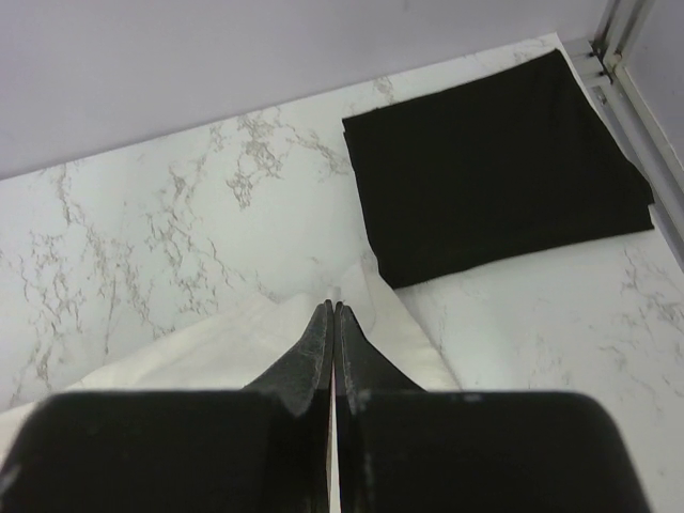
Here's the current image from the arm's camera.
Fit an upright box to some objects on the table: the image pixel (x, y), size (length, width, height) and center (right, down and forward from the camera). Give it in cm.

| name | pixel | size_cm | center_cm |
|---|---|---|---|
| black folded cloth | [518, 160] | [23.1, 19.8, 1.7] | [13.1, -8.4, 39.5] |

